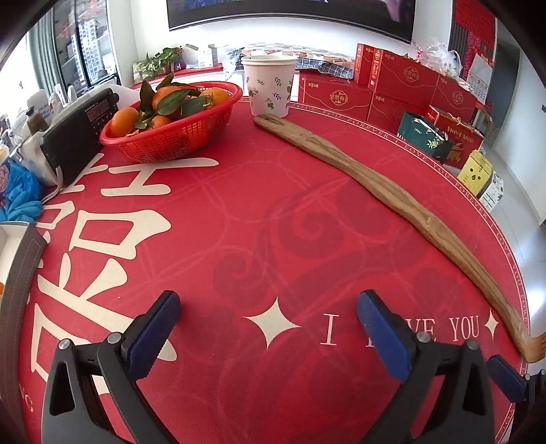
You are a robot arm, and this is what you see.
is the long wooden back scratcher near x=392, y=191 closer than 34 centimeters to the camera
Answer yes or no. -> Yes.
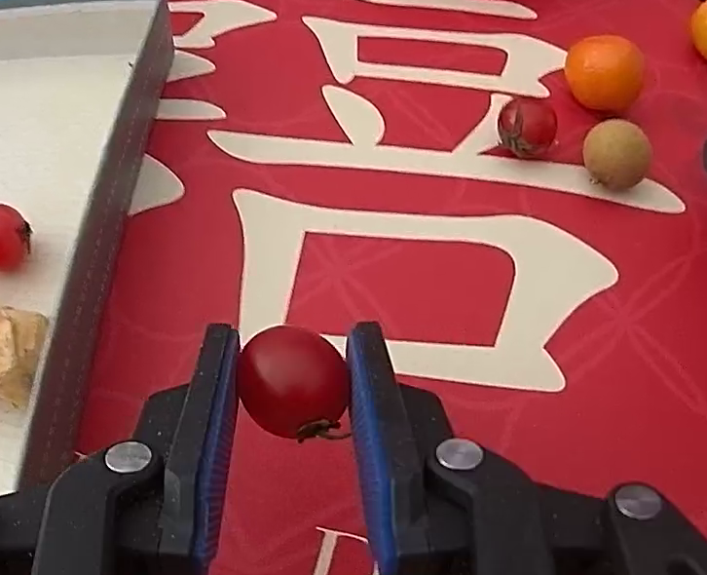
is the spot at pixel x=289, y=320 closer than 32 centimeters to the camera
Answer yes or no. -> Yes.
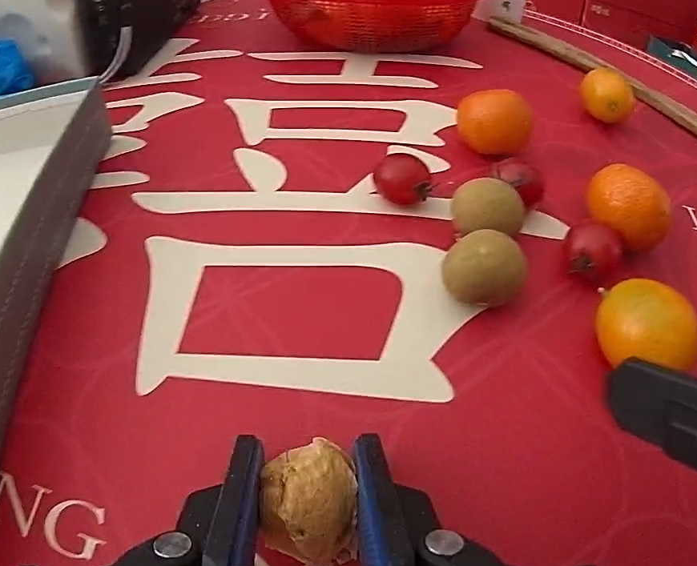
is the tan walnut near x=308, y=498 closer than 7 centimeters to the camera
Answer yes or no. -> No.
